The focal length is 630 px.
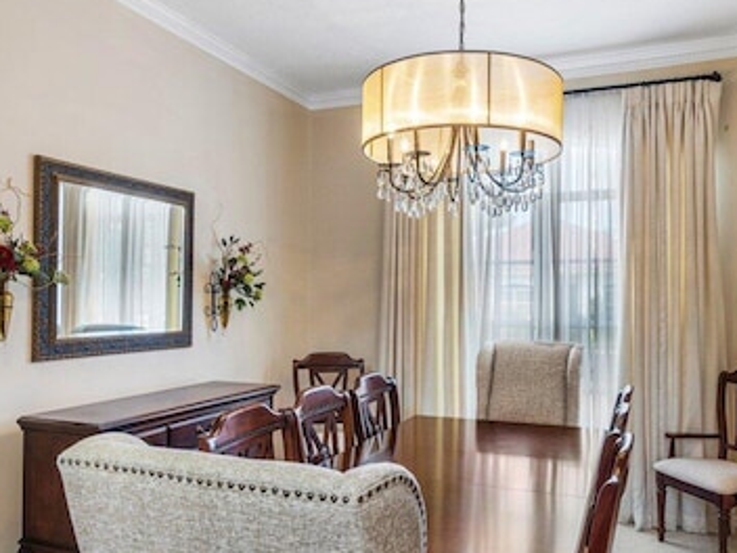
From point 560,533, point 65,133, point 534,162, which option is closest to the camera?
point 560,533

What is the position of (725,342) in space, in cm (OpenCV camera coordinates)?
(211, 39, 360)

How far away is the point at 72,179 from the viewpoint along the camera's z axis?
298 cm

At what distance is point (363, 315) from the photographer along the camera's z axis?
470 centimetres

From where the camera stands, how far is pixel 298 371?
4.56 m

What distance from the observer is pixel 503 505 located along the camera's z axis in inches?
72.9

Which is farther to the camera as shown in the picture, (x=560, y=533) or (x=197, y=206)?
(x=197, y=206)

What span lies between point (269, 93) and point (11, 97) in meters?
1.96

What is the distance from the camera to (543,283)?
4.06 m

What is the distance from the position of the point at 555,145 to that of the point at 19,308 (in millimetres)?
2325

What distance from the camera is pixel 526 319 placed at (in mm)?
4127

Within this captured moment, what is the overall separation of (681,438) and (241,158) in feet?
10.5

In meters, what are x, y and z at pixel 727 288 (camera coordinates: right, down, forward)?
(2.16, 0.07, 3.68)

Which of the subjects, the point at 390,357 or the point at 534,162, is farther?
the point at 390,357

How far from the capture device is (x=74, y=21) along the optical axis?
3056 millimetres

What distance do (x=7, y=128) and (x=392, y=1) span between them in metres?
1.93

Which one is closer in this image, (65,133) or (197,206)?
(65,133)

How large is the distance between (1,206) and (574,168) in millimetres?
3176

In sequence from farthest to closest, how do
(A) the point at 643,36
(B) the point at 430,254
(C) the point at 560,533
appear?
(B) the point at 430,254, (A) the point at 643,36, (C) the point at 560,533

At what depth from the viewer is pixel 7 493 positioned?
2699 mm

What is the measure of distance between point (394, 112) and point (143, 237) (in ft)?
5.71

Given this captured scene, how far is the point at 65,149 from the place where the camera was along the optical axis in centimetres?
299

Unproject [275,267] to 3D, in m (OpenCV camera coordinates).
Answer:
(-0.65, -0.06, 4.51)
